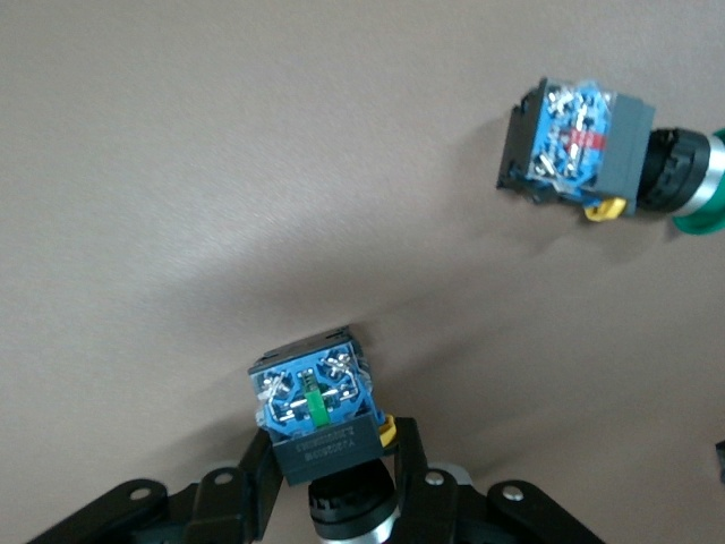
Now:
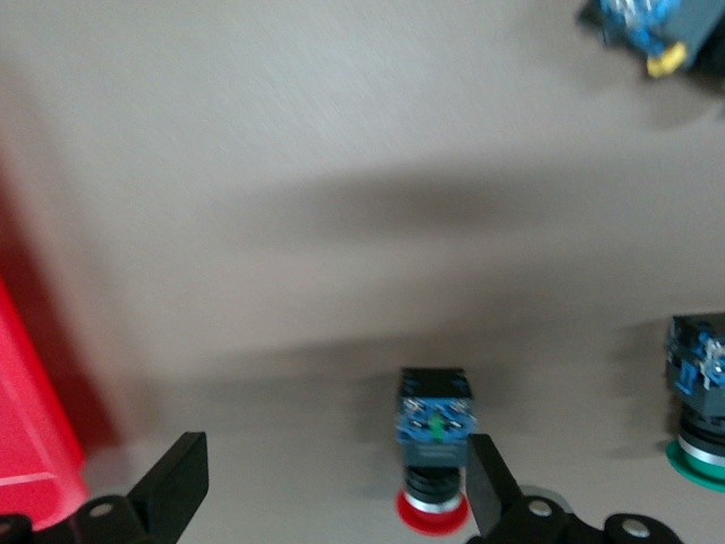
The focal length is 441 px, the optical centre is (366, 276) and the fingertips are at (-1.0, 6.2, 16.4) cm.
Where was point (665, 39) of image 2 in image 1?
[600, 194]
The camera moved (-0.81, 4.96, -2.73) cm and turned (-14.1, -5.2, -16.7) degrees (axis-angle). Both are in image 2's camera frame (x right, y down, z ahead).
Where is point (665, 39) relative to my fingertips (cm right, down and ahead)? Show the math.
Same point in image 1: (600, 194)
Lens distortion: small
Without the rotation = (600, 194) rotated by (14.1, 5.2, 16.7) degrees = (703, 156)
Disparity in y = 156 - 39 = 117 px
Pixels from centre = 156 - 276 = -120 px
Depth = (focal length * move down - pixels from centre * move ahead) / disparity = (441 * 4.96 - (-120) * (-2.73)) / 117 = (2187.36 - 327.6) / 117 = 1859.76 / 117 = 15.9 cm
Right of the camera: about 10.9 cm
Down from the camera: about -8.7 cm
From the fingertips = (right, down, depth) - fingertips = (10.9, -8.7, 15.9) - (-1.0, 6.2, 16.4) = (11.9, -14.9, -0.5) cm
Between the fingers? no
